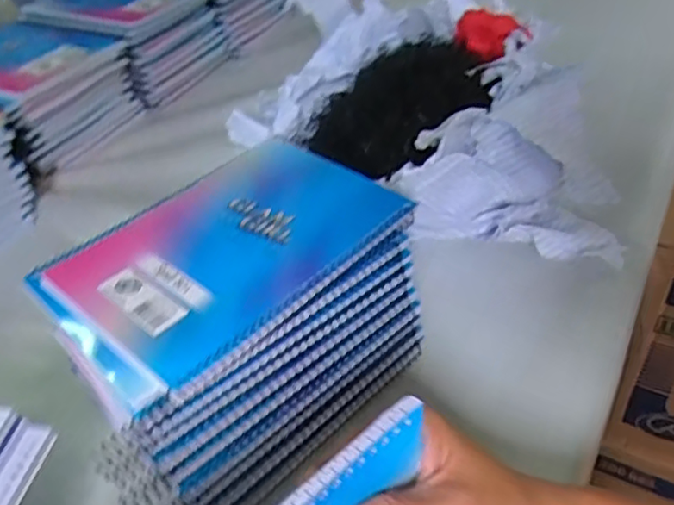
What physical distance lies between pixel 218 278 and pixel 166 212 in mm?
86

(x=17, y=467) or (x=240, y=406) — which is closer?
(x=17, y=467)

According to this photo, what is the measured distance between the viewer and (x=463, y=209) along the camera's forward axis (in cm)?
51.3

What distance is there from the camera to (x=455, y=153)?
49.2 centimetres

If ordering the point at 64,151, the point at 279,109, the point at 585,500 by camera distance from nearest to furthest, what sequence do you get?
the point at 585,500 < the point at 279,109 < the point at 64,151

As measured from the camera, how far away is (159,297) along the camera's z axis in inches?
14.44

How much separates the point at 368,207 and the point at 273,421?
0.15 metres

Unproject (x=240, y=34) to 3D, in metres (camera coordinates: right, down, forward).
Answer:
(-0.135, -0.305, 0.878)

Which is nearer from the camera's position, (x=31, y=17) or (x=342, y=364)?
(x=342, y=364)

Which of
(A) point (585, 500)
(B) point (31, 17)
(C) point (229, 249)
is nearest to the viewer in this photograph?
(A) point (585, 500)

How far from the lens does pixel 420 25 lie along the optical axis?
63.8cm

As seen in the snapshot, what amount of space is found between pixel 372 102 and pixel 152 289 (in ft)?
0.96

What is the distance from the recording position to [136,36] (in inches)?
28.94

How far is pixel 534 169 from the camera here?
1.605 ft

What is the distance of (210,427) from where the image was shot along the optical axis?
35.0cm

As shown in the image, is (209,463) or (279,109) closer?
(209,463)

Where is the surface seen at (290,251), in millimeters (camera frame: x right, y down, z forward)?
(-28, -1, 388)

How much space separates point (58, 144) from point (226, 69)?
0.33m

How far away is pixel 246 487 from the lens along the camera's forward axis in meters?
0.37

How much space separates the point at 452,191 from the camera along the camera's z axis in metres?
0.50

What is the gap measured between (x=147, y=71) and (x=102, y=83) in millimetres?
65

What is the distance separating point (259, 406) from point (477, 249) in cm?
24.6

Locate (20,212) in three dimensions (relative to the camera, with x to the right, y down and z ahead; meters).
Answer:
(-0.311, -0.039, 0.618)
